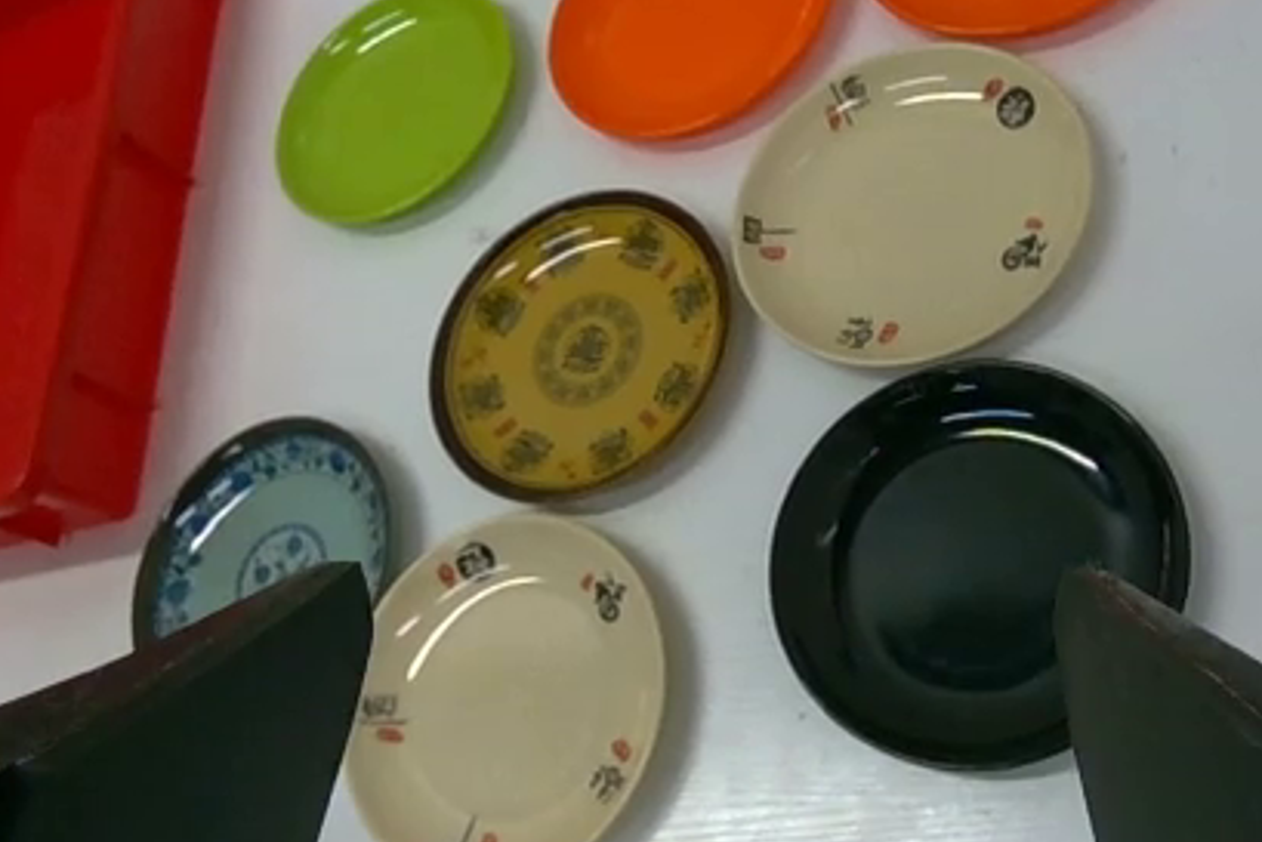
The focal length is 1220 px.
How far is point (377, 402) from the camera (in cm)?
58.6
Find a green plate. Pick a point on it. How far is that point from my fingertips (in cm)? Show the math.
Where the fingertips would meet: at (704, 597), depth ≈ 14.9 cm
Green plate: at (399, 97), depth ≈ 65.0 cm
Forward = object depth − fingertip depth = 65.0 − 14.9 = 50.1 cm
Right of the fingertips ≈ -18.4 cm
Down from the fingertips ≈ -20.5 cm
Total distance = √(forward² + right² + down²) = √(50.1² + (-18.4)² + (-20.5)²) = 57.2 cm
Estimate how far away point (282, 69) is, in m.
0.710
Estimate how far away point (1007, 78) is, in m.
0.508
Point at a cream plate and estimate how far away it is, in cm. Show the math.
Pixel: (914, 205)
Edges: (738, 205), (1087, 205)
Size in the image = 1087 − 738 = 349 px
Real size ≈ 14.9 cm
Depth = focal length × real size / size in the image = 1220 × 14.9 / 349 = 52.1 cm
